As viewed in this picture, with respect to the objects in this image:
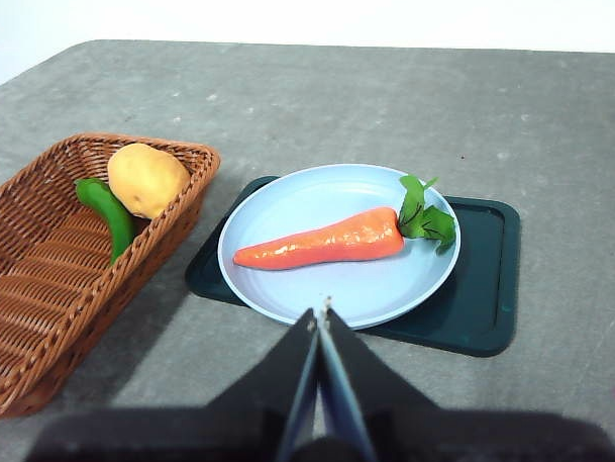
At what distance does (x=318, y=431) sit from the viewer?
28.1cm

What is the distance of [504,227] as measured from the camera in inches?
15.07

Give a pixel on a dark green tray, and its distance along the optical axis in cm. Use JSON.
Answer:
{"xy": [485, 285], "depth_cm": 34.4}

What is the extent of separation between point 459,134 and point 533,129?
7.8 centimetres

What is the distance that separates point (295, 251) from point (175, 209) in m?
0.10

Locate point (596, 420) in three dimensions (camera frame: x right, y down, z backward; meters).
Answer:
(0.172, 0.112, -0.267)

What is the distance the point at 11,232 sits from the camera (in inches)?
16.89

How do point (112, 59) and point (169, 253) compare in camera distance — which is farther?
point (112, 59)

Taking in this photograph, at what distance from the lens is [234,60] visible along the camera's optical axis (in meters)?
0.75

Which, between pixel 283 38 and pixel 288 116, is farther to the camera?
pixel 283 38

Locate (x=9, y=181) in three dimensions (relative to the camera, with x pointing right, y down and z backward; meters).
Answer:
(-0.271, -0.045, -0.423)

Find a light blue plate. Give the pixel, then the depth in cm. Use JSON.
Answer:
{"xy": [282, 210], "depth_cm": 42.4}

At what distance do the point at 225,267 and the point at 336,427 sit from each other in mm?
268

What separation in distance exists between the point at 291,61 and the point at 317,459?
71.4cm

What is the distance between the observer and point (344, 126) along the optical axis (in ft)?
1.82

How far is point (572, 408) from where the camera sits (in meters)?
0.27

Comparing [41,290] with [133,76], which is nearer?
[41,290]

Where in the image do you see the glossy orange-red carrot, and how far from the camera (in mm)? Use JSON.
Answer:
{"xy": [321, 241], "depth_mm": 358}

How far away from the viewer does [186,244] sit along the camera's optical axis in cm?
42.9

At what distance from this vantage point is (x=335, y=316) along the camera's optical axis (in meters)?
0.12
